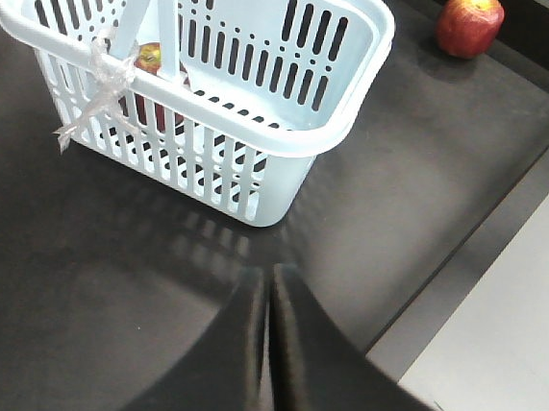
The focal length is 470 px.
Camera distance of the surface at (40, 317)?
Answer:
35.6 cm
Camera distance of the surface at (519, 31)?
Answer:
63.0 cm
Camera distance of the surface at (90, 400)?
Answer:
33.0 cm
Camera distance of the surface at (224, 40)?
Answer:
47.1 cm
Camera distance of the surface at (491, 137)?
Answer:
53.8 cm
